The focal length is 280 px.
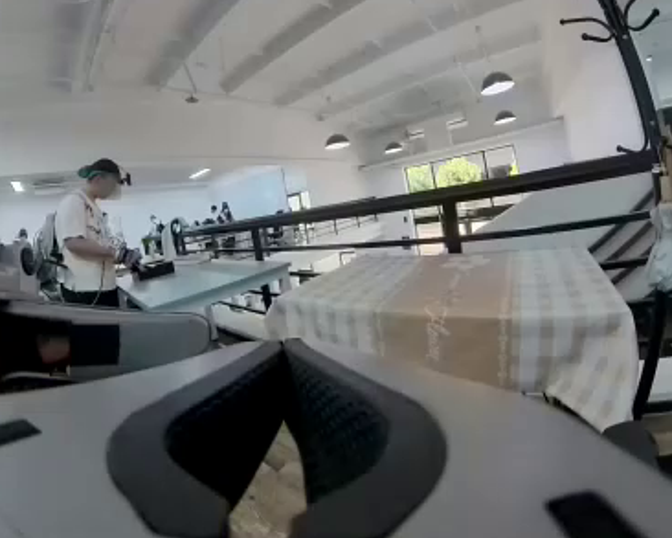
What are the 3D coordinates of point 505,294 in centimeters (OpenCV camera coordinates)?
(43.5, 7.8, 69.8)

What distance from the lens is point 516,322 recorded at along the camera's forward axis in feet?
1.914

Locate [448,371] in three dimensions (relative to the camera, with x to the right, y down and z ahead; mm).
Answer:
(284, 261, 703)

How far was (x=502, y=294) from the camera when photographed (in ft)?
2.300

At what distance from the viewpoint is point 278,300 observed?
3.309 feet

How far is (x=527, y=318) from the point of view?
1.872 ft

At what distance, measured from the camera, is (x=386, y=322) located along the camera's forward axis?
77.2 centimetres

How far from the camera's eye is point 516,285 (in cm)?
73.0

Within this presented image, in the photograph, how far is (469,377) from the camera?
0.676 metres

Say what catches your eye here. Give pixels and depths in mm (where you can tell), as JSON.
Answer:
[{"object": "person", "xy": [87, 234]}, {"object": "tablecloth", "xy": [478, 309], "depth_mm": 661}]

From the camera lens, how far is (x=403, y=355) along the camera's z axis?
76.9 centimetres
